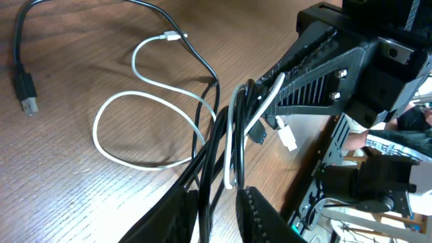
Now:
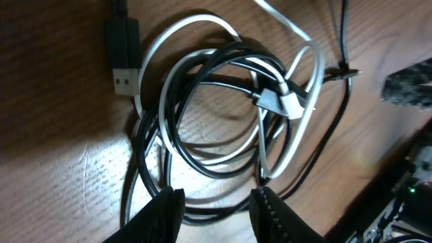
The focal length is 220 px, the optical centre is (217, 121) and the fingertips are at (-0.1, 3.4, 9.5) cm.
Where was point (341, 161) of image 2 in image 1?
[262, 159]
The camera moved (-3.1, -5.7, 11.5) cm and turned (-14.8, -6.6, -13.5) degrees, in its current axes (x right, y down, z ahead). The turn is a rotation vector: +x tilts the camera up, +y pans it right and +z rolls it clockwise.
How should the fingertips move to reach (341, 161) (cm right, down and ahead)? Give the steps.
In image 1: (262, 159)
Lens distortion: small
With the camera's turn undone = (262, 159) rotated by (14.8, 6.6, 13.5) degrees = (284, 115)
Shift in x = 284 − 341 = -57 px
Pixels from centre = 284 − 217 = 67 px
Depth = (focal length × move right − pixels from centre × move ahead) ÷ shift = (220 × (-3.1) − 67 × 11.5) ÷ (-57) = (-682 − 770.5) ÷ (-57) = -1452.5 ÷ (-57) = 25.5 cm
Right of the camera = (x − centre x) × depth ÷ focal length = (341 − 217) × 25.5 ÷ 220 = 14.4 cm
Down from the camera = (y − centre y) × depth ÷ focal length = (161 − 121) × 25.5 ÷ 220 = 4.6 cm
From the fingertips = (right, down, depth) − fingertips = (14.4, 4.6, 25.5) − (-0.1, 3.4, 9.5) = (14.5, 1.2, 16.0) cm
If I closed now, would that point be between the fingertips? no
